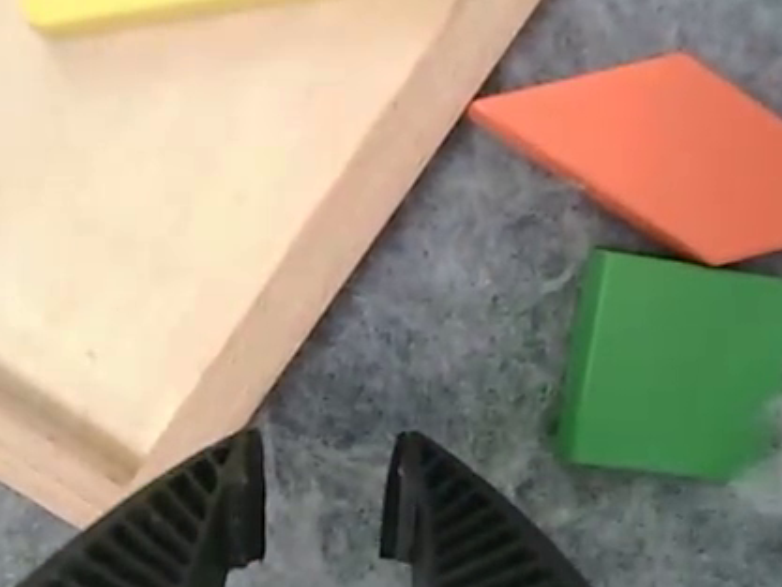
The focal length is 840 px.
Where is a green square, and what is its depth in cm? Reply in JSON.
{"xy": [679, 359], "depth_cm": 14.0}
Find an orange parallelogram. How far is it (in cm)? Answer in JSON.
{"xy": [679, 158], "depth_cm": 13.6}
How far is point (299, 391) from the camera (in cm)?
14.4
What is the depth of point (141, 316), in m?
0.138
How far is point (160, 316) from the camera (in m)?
0.138
